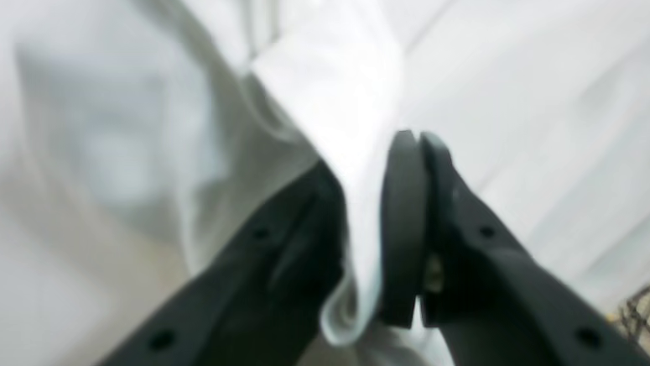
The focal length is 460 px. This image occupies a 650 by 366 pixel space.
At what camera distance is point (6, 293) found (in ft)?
0.60

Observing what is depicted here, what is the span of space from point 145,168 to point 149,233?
2.9 cm

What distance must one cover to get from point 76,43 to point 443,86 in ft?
0.39

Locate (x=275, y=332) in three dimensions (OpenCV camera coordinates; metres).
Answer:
(-0.009, 0.027, 0.083)

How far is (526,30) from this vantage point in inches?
6.22

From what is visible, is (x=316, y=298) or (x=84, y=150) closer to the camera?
(x=316, y=298)

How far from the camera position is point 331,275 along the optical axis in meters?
0.10

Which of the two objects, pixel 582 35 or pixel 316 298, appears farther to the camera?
pixel 582 35

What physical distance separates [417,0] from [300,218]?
0.10 metres

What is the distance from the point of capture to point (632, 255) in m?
0.17

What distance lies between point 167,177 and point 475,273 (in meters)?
0.10

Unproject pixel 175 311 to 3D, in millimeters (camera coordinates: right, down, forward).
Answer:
(-22, 19, 70)

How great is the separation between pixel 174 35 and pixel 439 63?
88 mm

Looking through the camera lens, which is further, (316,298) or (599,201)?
(599,201)

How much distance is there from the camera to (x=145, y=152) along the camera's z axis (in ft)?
0.49

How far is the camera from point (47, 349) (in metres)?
0.18

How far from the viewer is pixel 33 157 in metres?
0.17

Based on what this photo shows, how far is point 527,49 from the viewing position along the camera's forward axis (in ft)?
0.52

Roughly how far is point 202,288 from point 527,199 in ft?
0.44

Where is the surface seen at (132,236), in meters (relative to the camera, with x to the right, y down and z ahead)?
(-0.068, 0.019, 0.171)

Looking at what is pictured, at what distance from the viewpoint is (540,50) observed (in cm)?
15.9
